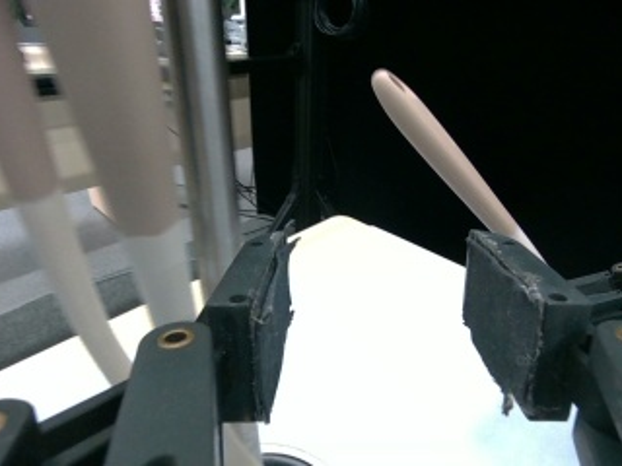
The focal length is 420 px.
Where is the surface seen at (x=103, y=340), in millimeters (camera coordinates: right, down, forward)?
(-79, 42, 168)

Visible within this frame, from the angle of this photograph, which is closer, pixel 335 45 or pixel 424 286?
pixel 424 286

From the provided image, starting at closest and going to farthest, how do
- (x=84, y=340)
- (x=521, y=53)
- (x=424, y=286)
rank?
(x=84, y=340) < (x=424, y=286) < (x=521, y=53)

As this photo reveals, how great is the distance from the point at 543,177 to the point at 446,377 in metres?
0.887

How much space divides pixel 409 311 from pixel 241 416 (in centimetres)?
44.3

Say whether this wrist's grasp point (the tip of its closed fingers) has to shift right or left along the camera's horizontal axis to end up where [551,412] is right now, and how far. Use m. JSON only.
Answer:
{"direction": "right", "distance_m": 0.026}

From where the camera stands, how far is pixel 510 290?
0.081m

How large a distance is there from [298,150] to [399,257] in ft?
3.303

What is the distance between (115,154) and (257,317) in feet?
0.156

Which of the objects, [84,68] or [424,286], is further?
[424,286]

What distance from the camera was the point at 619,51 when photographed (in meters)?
0.886

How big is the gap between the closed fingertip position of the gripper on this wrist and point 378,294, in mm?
424

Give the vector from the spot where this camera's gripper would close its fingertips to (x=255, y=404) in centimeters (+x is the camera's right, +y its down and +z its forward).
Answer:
(-2.9, 2.4, -3.5)

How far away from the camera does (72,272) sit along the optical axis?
0.494 feet

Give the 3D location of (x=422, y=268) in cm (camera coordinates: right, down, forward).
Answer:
(15.6, 5.0, 57.5)

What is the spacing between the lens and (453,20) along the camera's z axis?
110.8cm

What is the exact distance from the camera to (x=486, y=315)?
0.091 meters

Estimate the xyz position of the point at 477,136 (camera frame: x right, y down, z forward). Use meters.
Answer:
(0.478, -0.276, 1.175)

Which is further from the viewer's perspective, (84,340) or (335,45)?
(335,45)

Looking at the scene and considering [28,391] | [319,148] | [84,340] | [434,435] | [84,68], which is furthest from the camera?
[319,148]

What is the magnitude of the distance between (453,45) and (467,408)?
1044mm

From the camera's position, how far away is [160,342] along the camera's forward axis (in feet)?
0.226

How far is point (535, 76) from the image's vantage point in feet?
3.343

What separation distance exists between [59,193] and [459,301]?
472mm

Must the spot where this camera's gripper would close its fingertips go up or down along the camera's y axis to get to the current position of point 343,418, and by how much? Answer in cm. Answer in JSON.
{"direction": "down", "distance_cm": 15.8}

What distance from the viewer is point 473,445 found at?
349mm

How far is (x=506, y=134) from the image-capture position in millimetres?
1117
